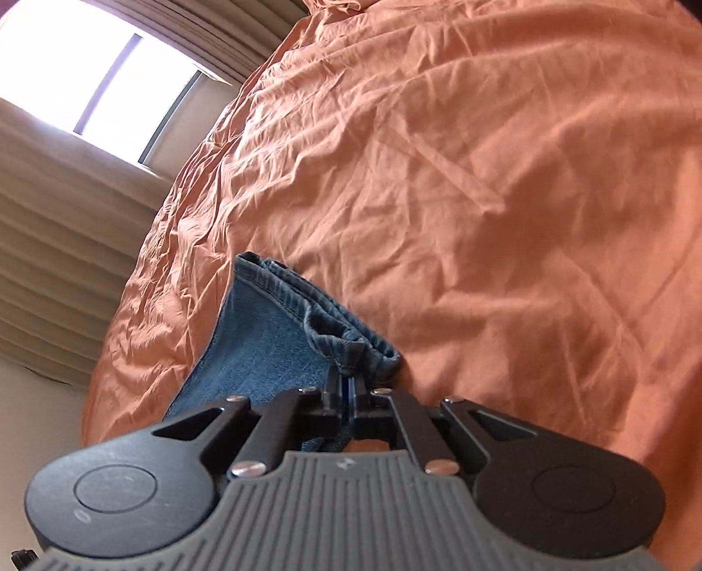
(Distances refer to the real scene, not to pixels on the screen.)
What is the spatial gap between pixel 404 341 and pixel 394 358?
12 millimetres

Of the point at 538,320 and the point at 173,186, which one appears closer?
the point at 538,320

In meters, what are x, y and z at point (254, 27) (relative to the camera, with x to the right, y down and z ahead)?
(-0.418, -1.217, 1.091)

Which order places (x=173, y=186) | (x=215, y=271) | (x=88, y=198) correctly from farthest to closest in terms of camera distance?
1. (x=88, y=198)
2. (x=173, y=186)
3. (x=215, y=271)

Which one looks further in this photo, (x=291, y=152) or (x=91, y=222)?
(x=91, y=222)

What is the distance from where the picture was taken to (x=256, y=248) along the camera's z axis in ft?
0.97

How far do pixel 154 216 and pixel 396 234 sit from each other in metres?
1.53

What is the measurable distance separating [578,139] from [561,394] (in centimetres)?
10.9

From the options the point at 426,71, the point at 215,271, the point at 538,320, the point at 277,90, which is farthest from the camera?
the point at 277,90

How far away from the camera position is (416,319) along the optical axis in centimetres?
15.2

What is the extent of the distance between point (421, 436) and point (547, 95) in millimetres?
174

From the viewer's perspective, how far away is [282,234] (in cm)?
27.1

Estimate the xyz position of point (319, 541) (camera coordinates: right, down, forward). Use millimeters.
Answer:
(-4, 37, 40)

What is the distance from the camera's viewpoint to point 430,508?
0.150 ft

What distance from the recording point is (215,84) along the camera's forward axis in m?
1.27

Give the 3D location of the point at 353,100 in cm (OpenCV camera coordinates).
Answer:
(0.6, -17.1, 25.4)

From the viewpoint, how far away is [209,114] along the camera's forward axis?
4.368 ft

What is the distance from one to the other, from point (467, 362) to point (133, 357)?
60.6cm

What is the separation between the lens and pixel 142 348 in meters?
0.46

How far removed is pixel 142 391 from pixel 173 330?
0.14 meters

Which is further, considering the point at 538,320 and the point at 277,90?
the point at 277,90

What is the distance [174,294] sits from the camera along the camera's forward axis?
0.43m

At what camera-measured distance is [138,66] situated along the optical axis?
1116mm
